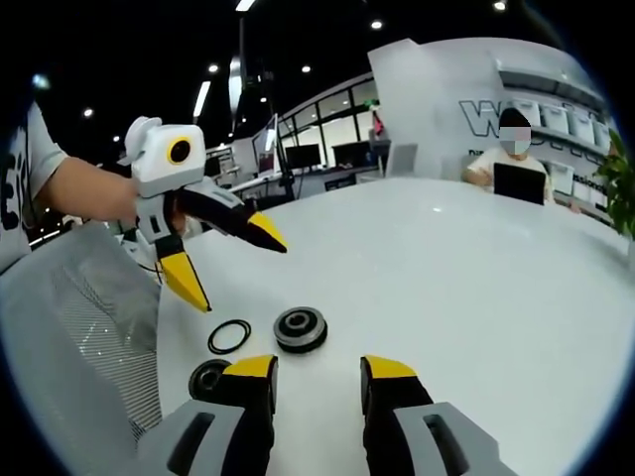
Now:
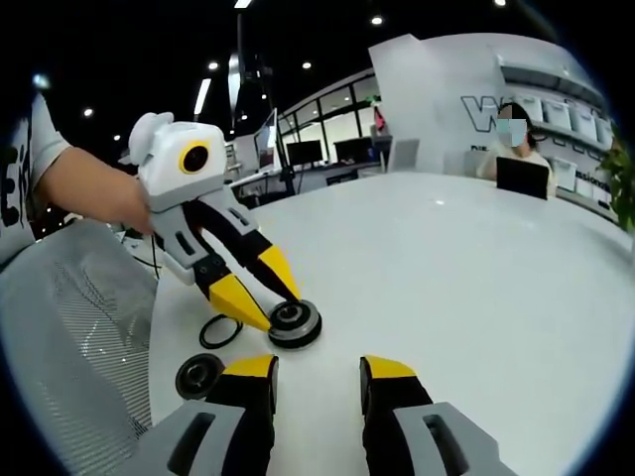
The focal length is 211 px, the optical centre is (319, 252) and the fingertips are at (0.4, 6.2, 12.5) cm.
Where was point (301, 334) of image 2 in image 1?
[308, 340]
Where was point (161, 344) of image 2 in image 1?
[168, 348]
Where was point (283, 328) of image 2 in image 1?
[291, 335]
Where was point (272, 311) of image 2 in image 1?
[280, 318]
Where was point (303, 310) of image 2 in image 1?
[310, 318]
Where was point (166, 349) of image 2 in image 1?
[174, 353]
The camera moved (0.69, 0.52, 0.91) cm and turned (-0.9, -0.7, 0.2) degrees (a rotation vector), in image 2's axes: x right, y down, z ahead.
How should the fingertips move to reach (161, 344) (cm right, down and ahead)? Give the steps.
In image 1: (168, 348)
Lens distortion: too large to triangulate
Estimated depth ≈ 15.3 cm
Right of the camera ≈ -16.0 cm
Down from the camera ≈ 9.3 cm
From the fingertips = (right, down, depth) − fingertips = (-16.0, 9.3, 15.3) − (0.4, 6.2, 12.5) = (-16.4, 3.1, 2.8) cm
Between the fingers? no
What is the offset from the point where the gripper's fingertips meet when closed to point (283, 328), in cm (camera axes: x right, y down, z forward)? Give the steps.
In image 1: (291, 335)
Lens distortion: too large to triangulate
Estimated depth ≈ 14.2 cm
Right of the camera ≈ -2.6 cm
Down from the camera ≈ 5.4 cm
From the fingertips = (right, down, depth) − fingertips = (-2.6, 5.4, 14.2) − (0.4, 6.2, 12.5) = (-3.0, -0.8, 1.7) cm
Between the fingers? no
